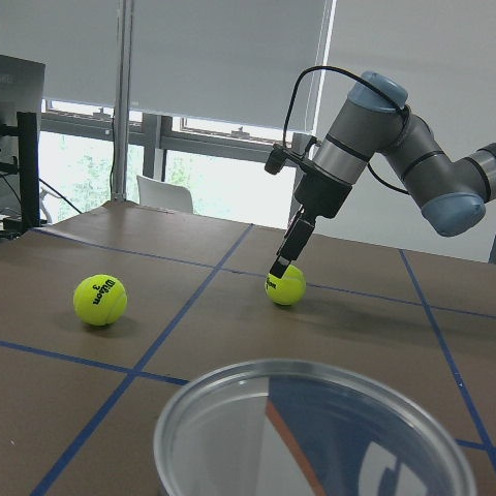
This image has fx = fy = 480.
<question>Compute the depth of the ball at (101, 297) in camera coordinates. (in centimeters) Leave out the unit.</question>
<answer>62.4</answer>
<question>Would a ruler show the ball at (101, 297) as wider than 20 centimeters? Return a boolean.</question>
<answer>False</answer>
